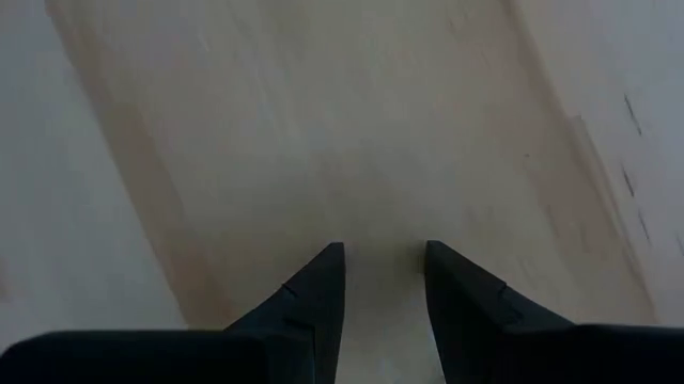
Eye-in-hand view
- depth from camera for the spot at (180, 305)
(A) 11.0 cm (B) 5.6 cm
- (A) 11.0 cm
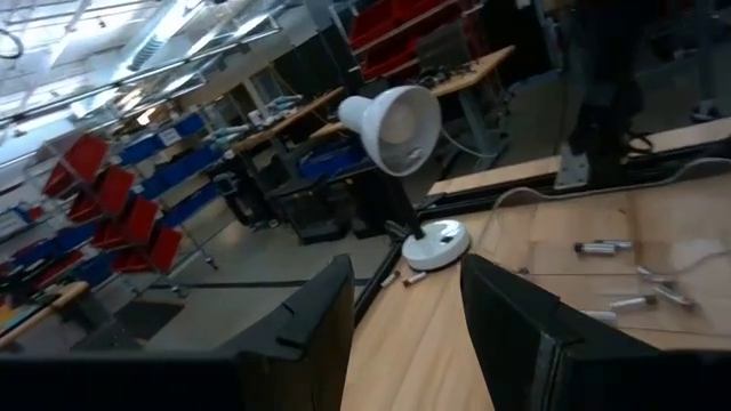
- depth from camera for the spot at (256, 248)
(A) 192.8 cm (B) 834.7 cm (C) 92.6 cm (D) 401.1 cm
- (D) 401.1 cm
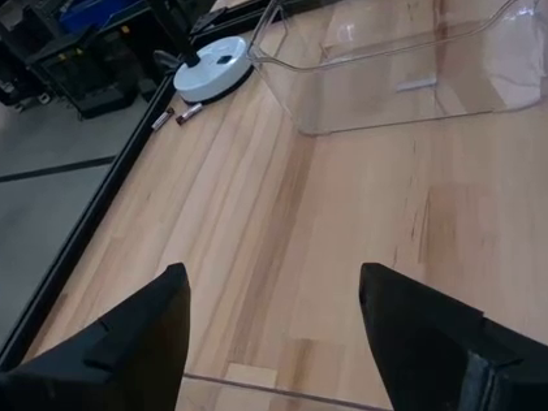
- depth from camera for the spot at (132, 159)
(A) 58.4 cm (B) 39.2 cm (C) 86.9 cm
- (A) 58.4 cm
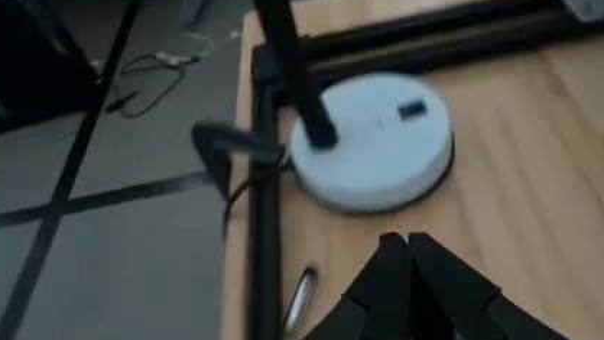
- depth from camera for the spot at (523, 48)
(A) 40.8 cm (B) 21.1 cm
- (A) 40.8 cm
